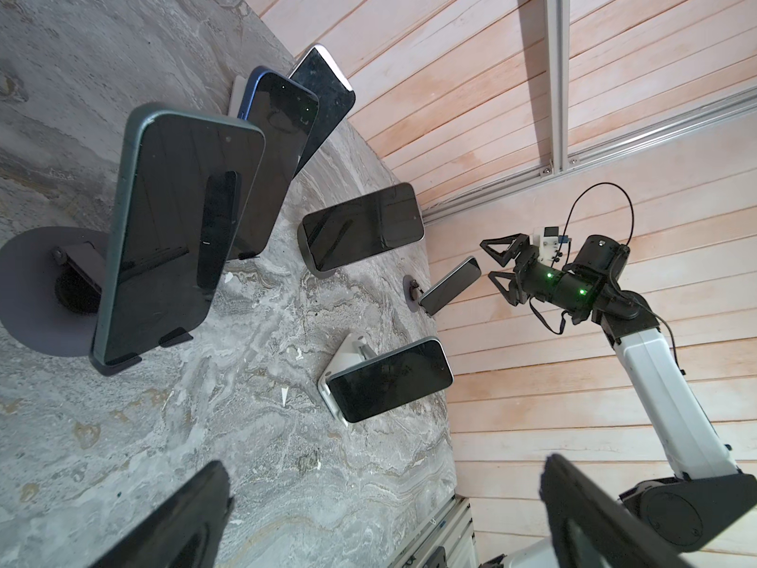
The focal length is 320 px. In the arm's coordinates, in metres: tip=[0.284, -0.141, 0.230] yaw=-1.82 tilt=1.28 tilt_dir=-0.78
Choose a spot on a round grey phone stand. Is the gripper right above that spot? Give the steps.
Round grey phone stand: pixel (354, 351)
Where the gripper would land: (67, 485)
Offset right in the image ≈ 0.272 m
Offset up in the image ≈ 0.158 m
Image right, in the arm's axes = (cos(yaw), sin(yaw)) = (cos(-1.82), sin(-1.82)) = (-0.247, -0.969)
Image up, in the arm's axes = (-sin(yaw), cos(yaw)) = (0.969, -0.247)
Move = offset right × image right + offset up × image up = 0.272 × (-0.247, -0.969) + 0.158 × (0.969, -0.247) = (0.086, -0.303) m
New position = tip + move = (0.284, -0.141) + (0.086, -0.303) = (0.370, -0.444) m
Length of the move = √(0.086² + (-0.303)²) = 0.315 m
Lined up (within 0.02 m)? 0.315 ≥ 0.02, so no
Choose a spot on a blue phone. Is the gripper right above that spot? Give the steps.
Blue phone: pixel (278, 107)
Where the gripper would land: (67, 485)
Offset right in the image ≈ -0.010 m (measured parallel to the ground, though from here the point appears right of the landing spot)
Offset up in the image ≈ 0.220 m
Image right, in the arm's axes = (cos(yaw), sin(yaw)) = (cos(-1.82), sin(-1.82)) = (-0.247, -0.969)
Image up, in the arm's axes = (-sin(yaw), cos(yaw)) = (0.969, -0.247)
Move = offset right × image right + offset up × image up = -0.010 × (-0.247, -0.969) + 0.220 × (0.969, -0.247) = (0.216, -0.045) m
New position = tip + move = (0.284, -0.141) + (0.216, -0.045) = (0.500, -0.186) m
Length of the move = √(0.216² + (-0.045)²) = 0.221 m
Lined up (within 0.02 m)? 0.221 ≥ 0.02, so no
